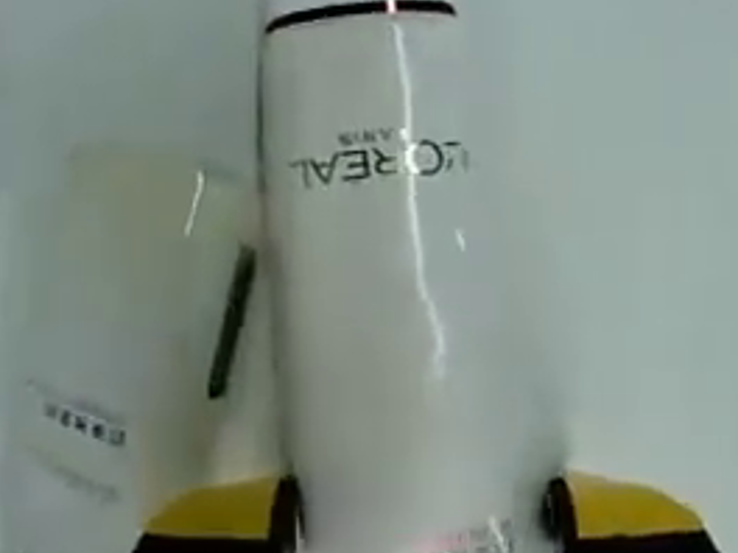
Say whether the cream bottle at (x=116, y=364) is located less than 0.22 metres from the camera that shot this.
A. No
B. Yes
B
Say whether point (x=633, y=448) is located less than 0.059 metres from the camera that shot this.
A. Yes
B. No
B
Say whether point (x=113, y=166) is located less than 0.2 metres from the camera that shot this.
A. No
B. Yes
B
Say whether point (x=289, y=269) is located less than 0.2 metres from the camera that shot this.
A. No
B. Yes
B
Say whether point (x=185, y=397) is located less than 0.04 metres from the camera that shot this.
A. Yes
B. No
B
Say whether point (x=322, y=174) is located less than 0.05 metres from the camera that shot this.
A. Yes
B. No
B
